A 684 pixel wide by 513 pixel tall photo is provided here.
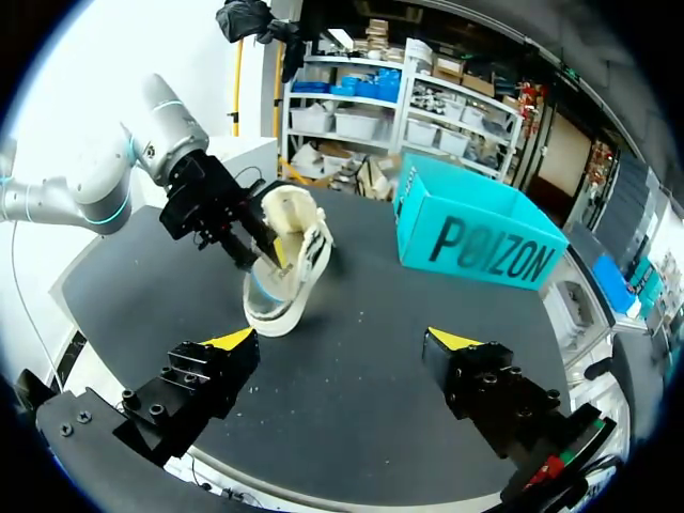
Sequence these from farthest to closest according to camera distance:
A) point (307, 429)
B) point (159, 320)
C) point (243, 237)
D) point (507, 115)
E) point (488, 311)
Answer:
point (507, 115), point (243, 237), point (488, 311), point (159, 320), point (307, 429)

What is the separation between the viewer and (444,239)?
0.378 m

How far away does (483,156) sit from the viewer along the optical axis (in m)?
1.882

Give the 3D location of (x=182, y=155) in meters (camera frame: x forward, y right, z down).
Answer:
(0.199, -0.191, -0.117)

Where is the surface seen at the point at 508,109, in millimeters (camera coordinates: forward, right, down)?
(1416, 1612, -1418)

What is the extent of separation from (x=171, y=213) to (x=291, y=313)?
0.618 ft

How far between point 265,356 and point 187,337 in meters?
0.126

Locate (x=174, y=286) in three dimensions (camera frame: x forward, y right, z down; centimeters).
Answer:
(31.9, -30.1, 5.8)

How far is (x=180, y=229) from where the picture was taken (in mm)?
193

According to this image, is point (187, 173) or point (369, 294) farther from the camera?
point (369, 294)

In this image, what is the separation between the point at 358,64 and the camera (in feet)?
5.832

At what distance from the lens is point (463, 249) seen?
1.255 feet

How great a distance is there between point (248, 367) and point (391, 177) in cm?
214.1

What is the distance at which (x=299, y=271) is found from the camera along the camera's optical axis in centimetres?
29.3

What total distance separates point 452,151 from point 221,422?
2364 mm

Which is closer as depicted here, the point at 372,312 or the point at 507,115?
the point at 372,312

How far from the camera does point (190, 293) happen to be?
0.315 m

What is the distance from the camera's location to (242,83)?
1.592 metres

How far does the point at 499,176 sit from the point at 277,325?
250.0 cm

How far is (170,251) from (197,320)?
0.682 ft

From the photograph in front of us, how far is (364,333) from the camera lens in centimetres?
30.9

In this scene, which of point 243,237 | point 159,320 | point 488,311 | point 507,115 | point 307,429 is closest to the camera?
point 307,429

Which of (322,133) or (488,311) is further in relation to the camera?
(322,133)
